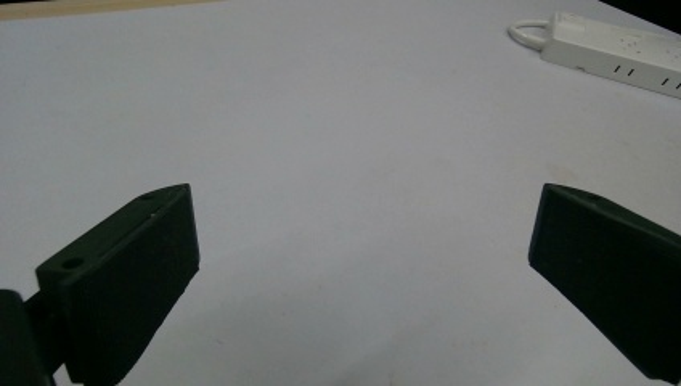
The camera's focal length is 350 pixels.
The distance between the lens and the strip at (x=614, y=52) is 352 mm.
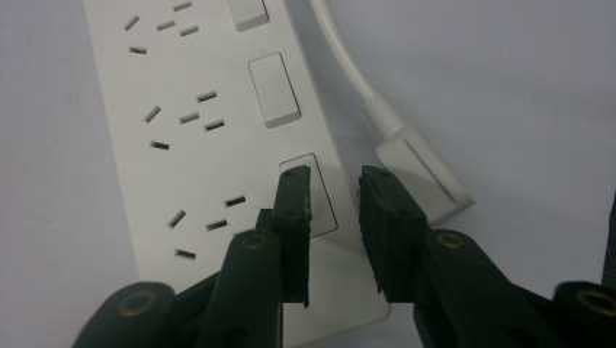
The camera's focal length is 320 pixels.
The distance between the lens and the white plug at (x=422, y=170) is 106 mm.
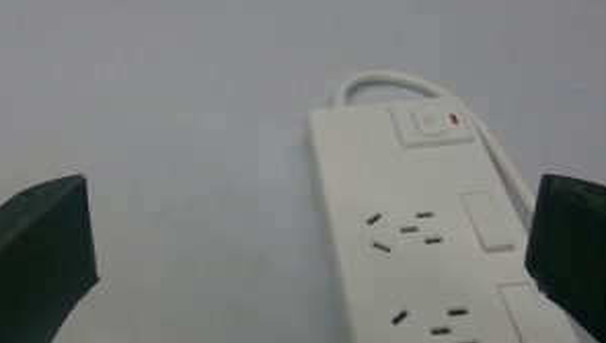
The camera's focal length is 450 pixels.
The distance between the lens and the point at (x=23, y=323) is 66 mm.
